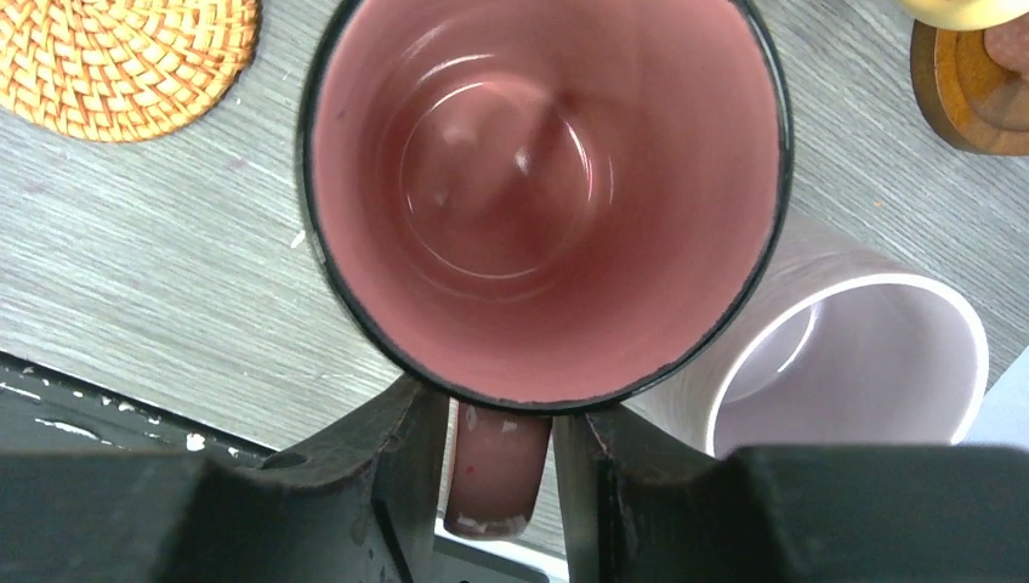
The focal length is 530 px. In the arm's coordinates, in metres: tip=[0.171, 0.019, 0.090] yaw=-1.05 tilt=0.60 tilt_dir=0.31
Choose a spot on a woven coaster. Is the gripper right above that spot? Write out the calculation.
Woven coaster: pixel (119, 67)
Spot straight below the gripper: (497, 361)
Gap right in the image: about -0.121 m
Gap up in the image: about 0.084 m
Image right, in the arm's axes = (cos(yaw), sin(yaw)) = (cos(-1.05), sin(-1.05)) = (0.498, -0.867)
Image up, in the arm's axes = (-sin(yaw), cos(yaw)) = (0.867, 0.498)
Move = gap right * image right + gap up * image up = -0.121 * (0.498, -0.867) + 0.084 * (0.867, 0.498) = (0.013, 0.147) m
Target = tip + move = (0.171, 0.019) + (0.013, 0.147) = (0.184, 0.166) m
Length of the move = sqrt(0.013^2 + 0.147^2) = 0.148 m
Lined up (within 0.02 m)? 0.148 >= 0.02, so no
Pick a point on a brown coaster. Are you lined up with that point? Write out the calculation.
Brown coaster: pixel (970, 94)
Spot straight below the gripper: (497, 361)
Gap right in the image: about 0.208 m
Gap up in the image: about 0.080 m
Image right, in the arm's axes = (cos(yaw), sin(yaw)) = (cos(-1.05), sin(-1.05)) = (0.498, -0.867)
Image up, in the arm's axes = (-sin(yaw), cos(yaw)) = (0.867, 0.498)
Move = gap right * image right + gap up * image up = 0.208 * (0.498, -0.867) + 0.080 * (0.867, 0.498) = (0.173, -0.140) m
Target = tip + move = (0.171, 0.019) + (0.173, -0.140) = (0.344, -0.121) m
Length of the move = sqrt(0.173^2 + (-0.140)^2) = 0.223 m
Lined up (within 0.02 m)? 0.223 >= 0.02, so no
